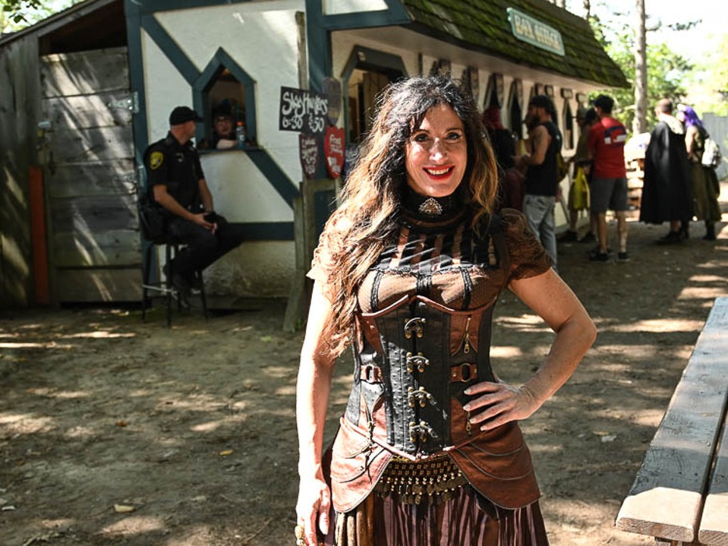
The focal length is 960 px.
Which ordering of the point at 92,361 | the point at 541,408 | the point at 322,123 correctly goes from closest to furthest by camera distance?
the point at 541,408 → the point at 92,361 → the point at 322,123

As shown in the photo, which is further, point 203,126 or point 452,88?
point 203,126

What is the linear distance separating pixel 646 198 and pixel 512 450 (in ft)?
39.3

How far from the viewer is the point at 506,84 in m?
14.4

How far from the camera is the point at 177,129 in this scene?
8.64 metres

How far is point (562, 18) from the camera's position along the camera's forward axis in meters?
17.7

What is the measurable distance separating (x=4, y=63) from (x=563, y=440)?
7.59 meters

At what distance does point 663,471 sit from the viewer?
2.76m

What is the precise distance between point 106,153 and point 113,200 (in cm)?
49

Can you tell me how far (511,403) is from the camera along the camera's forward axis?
225 centimetres

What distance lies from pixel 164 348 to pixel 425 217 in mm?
5840

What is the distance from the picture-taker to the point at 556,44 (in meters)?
15.1

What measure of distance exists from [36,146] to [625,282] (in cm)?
649

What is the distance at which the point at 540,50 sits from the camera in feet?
45.9

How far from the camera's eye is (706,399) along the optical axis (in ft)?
11.5

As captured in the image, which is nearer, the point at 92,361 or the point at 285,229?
the point at 92,361

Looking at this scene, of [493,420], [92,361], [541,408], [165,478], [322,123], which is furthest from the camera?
[322,123]

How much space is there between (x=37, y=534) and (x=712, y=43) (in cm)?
5421

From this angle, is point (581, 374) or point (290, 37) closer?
point (581, 374)

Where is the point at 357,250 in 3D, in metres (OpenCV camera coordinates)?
(-0.02, -0.05, 2.33)

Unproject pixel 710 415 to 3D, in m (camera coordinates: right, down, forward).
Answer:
(1.20, 0.49, 3.30)

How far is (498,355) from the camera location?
7271 mm

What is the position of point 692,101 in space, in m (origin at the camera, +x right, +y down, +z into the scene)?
(24.75, -12.92, 71.93)
